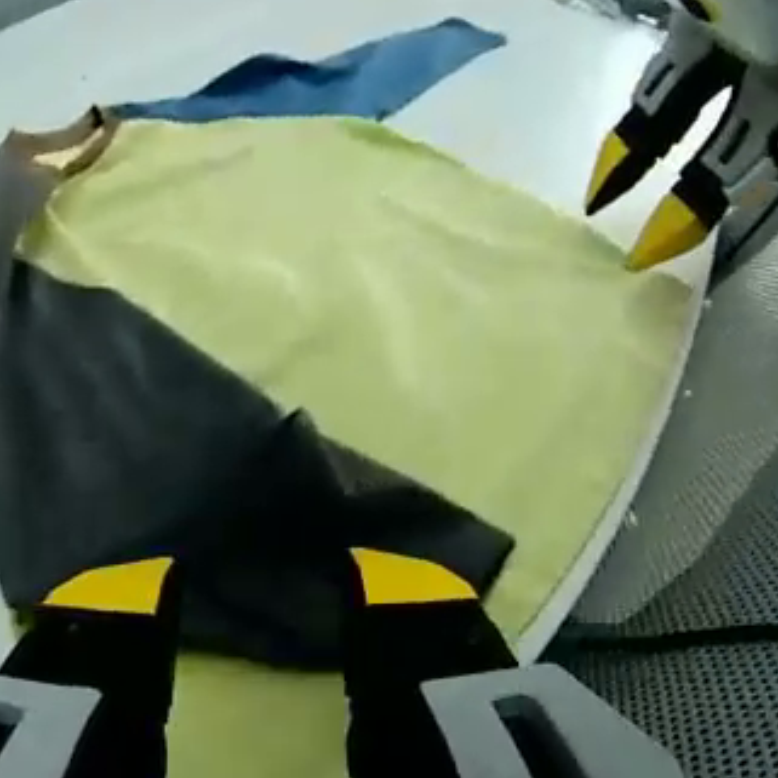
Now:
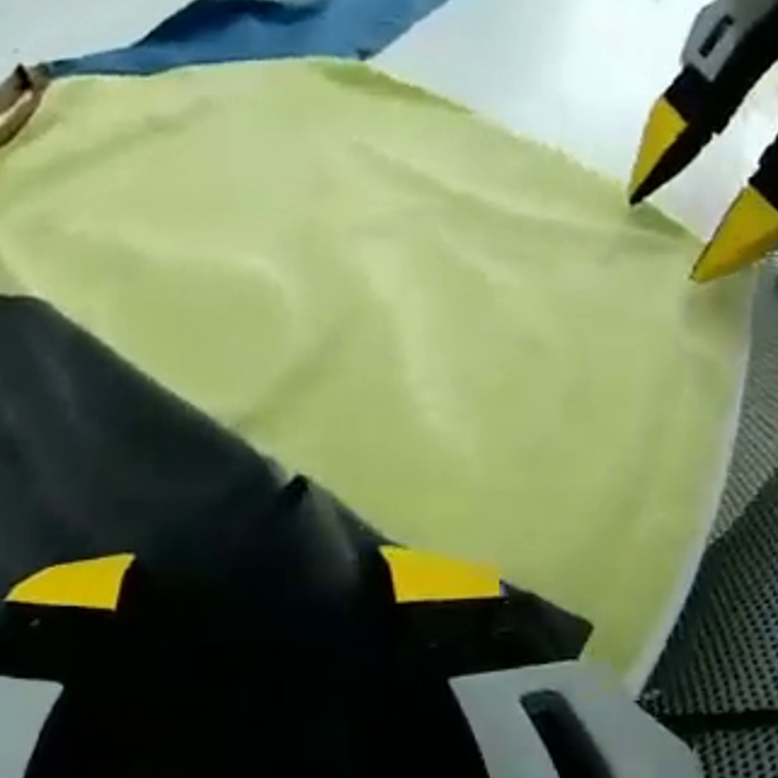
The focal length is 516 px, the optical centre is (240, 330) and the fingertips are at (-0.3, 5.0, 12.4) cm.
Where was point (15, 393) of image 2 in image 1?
[93, 352]
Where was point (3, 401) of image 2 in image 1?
[82, 358]
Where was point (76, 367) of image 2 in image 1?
[142, 336]
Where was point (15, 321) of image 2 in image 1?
[93, 304]
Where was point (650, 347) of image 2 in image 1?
[592, 346]
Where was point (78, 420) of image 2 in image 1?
[142, 371]
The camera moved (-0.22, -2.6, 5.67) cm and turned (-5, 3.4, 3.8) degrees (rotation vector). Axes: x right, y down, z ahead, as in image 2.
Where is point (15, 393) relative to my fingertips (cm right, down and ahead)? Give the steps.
Match in image 1: (93, 352)
Lens distortion: noticeable, but triangulation still works here
Corrected for the turn = (93, 352) rotated by (5, -3.4, -3.8) degrees = (60, 318)
Parallax in y = 318 - 393 = -75 px
Pixels from centre = 318 - 330 = -12 px
Depth = (focal length × move down - pixels from centre × move ahead) / parallax = (516 × (-2.6) - (-12) × 5.67) / (-75) = (-1341.6 - (-68.04)) / (-75) = -1273.56 / (-75) = 17.0 cm
Right of the camera ≈ -7.9 cm
Down from the camera ≈ 2.2 cm
From the fingertips = (right, down, depth) - fingertips = (-7.9, 2.2, 17.0) - (-0.3, 5.0, 12.4) = (-7.6, -2.8, 4.6) cm
Would closing now pinch that exact spot? no
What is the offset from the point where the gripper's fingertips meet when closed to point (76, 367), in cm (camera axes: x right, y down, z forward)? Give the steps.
Match in image 1: (142, 336)
Lens distortion: small
Corrected for the turn = (142, 336) rotated by (5, -3.4, -3.8) degrees = (109, 298)
Parallax in y = 298 - 367 = -69 px
Pixels from centre = 298 - 330 = -32 px
Depth = (focal length × move down - pixels from centre × move ahead) / parallax = (516 × (-2.6) - (-32) × 5.67) / (-69) = (-1341.6 - (-181.44)) / (-69) = -1160.16 / (-69) = 16.8 cm
Right of the camera ≈ -5.6 cm
Down from the camera ≈ 1.2 cm
From the fingertips = (right, down, depth) - fingertips = (-5.6, 1.2, 16.8) - (-0.3, 5.0, 12.4) = (-5.3, -3.8, 4.4) cm
Would closing now pinch that exact spot? no
